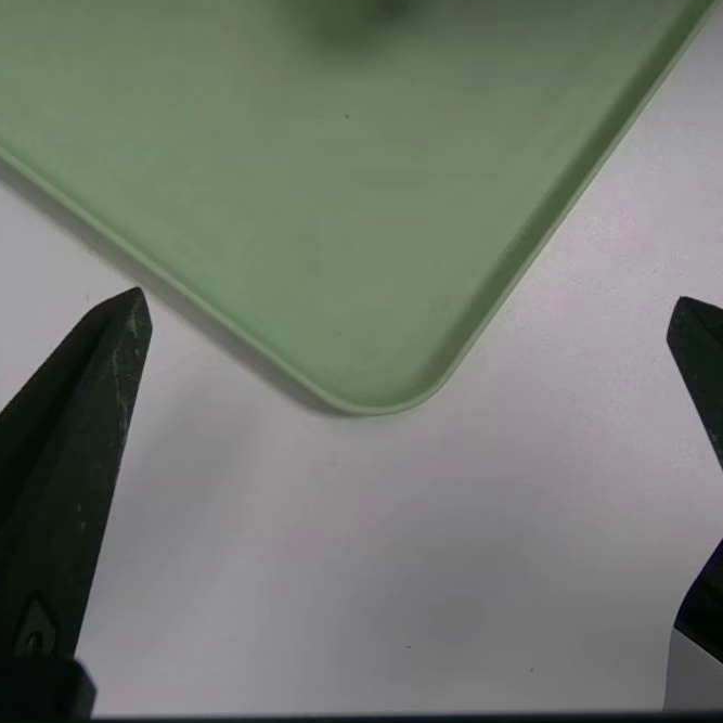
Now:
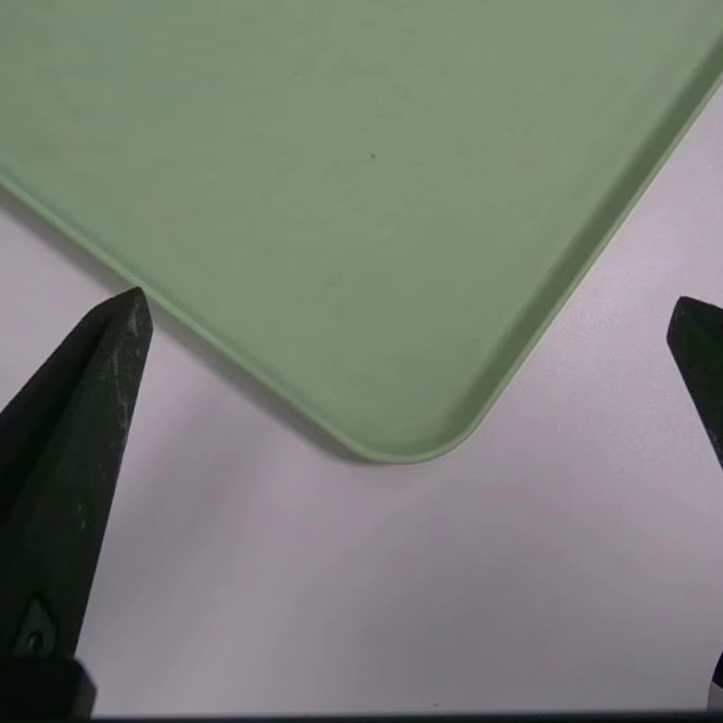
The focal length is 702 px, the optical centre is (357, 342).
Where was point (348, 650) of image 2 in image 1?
[324, 595]
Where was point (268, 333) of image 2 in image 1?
[245, 289]
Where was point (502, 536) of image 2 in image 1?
[472, 486]
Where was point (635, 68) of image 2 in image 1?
[605, 31]
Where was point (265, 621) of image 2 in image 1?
[243, 567]
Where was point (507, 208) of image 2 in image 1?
[479, 168]
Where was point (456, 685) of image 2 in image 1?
[428, 628]
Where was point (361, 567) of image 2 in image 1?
[336, 515]
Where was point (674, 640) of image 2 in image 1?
[638, 585]
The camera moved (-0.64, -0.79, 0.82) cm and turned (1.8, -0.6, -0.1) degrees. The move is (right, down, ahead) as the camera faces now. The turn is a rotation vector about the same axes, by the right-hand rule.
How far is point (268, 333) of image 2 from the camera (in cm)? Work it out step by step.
Match in image 1: (245, 289)
Lens distortion: small
Corrected for the turn = (245, 289) rotated by (-1.8, 0.6, 0.1) degrees = (253, 311)
Disparity in y = 311 - 333 = -22 px
Pixels from centre = 311 - 342 = -31 px
Depth = (focal length * move down - pixels from centre * move ahead) / disparity = (702 * (-0.79) - (-31) * 0.82) / (-22) = (-554.58 - (-25.42)) / (-22) = -529.16 / (-22) = 24.1 cm
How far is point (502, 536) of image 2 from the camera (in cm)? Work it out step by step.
Match in image 1: (472, 486)
Lens distortion: small
Corrected for the turn = (472, 486) rotated by (-1.8, 0.6, 0.1) degrees = (480, 510)
Disparity in y = 510 - 536 = -26 px
Pixels from centre = 510 - 342 = 168 px
Depth = (focal length * move down - pixels from centre * move ahead) / disparity = (702 * (-0.79) - 168 * 0.82) / (-26) = (-554.58 - 137.76) / (-26) = -692.34 / (-26) = 26.6 cm
